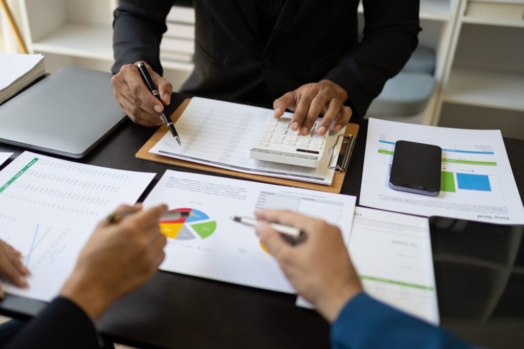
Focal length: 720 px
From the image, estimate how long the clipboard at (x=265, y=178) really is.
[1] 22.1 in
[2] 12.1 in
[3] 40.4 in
[2]
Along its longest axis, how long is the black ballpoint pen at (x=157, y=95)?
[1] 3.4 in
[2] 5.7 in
[2]
